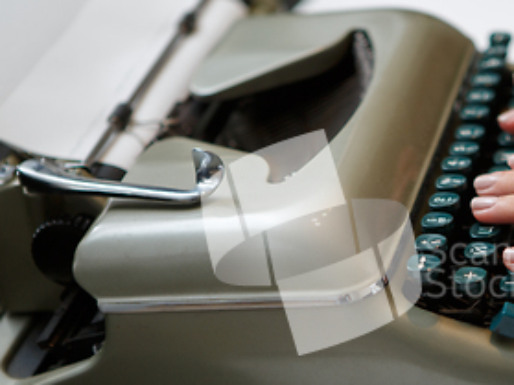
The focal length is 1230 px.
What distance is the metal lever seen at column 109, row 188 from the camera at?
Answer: The metal lever seen at column 109, row 188 sits about 0.693 meters away.
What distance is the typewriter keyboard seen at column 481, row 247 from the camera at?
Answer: The typewriter keyboard seen at column 481, row 247 sits about 0.715 meters away.
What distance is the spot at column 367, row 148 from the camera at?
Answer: The spot at column 367, row 148 sits about 0.726 meters away.
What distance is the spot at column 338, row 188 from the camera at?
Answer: The spot at column 338, row 188 sits about 0.691 meters away.
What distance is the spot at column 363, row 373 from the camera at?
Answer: The spot at column 363, row 373 sits about 0.681 meters away.
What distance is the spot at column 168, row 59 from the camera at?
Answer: The spot at column 168, row 59 sits about 0.864 meters away.
